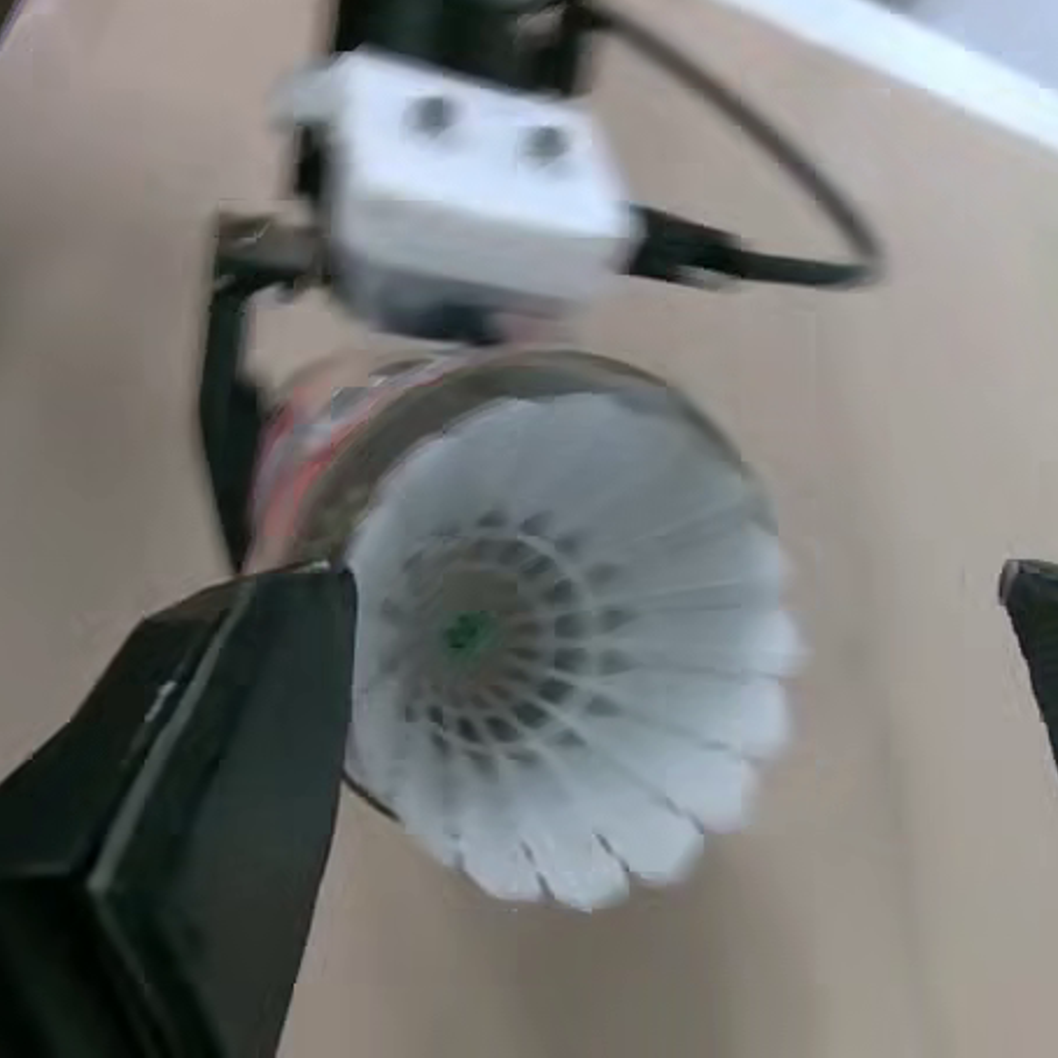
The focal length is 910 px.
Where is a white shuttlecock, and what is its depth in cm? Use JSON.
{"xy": [579, 639], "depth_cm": 16.4}
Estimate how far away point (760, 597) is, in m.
0.157
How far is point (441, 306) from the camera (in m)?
0.158
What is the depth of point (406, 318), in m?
0.159
